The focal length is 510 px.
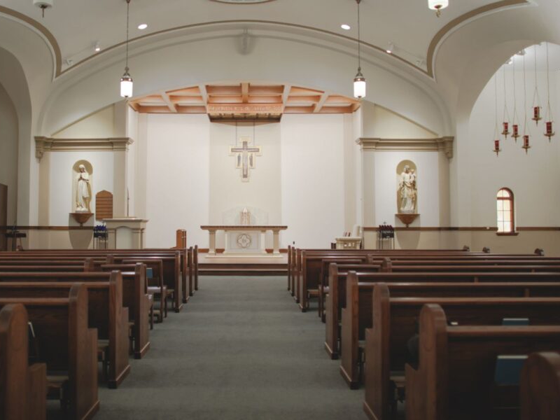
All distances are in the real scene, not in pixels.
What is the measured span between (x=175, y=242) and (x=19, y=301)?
12.3 metres

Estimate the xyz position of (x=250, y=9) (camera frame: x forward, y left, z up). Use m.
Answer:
(10.40, 0.59, 4.07)

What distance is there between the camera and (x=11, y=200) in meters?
11.3

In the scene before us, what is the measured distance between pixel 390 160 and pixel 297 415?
10276mm

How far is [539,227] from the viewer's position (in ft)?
42.4

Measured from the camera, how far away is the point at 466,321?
275cm

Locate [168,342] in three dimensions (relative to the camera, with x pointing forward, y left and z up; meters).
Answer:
(4.66, 1.03, -1.22)

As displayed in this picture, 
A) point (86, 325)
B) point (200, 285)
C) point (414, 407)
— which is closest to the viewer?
point (414, 407)

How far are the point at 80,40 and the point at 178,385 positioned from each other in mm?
8913

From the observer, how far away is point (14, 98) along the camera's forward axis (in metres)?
10.8

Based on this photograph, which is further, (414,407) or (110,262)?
(110,262)

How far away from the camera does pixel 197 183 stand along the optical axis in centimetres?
1500

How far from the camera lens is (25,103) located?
10866 mm

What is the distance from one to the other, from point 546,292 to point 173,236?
12281mm

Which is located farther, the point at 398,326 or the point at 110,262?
the point at 110,262

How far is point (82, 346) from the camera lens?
2780 millimetres

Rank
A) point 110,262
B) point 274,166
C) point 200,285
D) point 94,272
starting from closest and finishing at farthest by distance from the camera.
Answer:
point 94,272, point 110,262, point 200,285, point 274,166

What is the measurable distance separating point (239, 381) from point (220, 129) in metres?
12.1

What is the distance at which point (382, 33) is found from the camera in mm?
10620

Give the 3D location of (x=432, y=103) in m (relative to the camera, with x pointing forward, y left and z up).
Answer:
(12.33, -3.59, 2.52)

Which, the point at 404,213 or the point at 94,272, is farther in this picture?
the point at 404,213

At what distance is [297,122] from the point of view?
50.0 feet

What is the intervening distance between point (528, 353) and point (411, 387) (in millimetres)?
585
